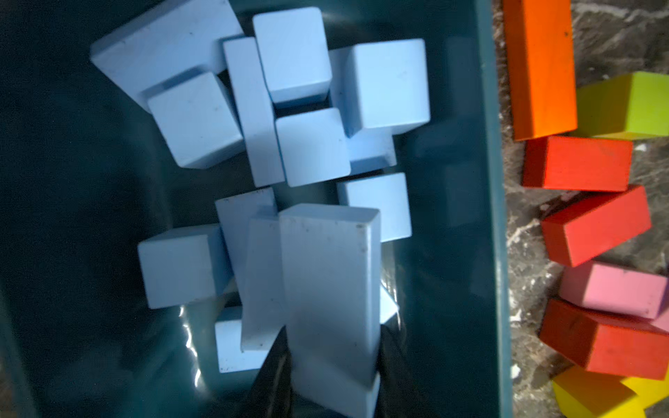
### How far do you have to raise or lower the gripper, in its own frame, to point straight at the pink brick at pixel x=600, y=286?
1.0 inches down.

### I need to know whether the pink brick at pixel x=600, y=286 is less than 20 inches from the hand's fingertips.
Yes.

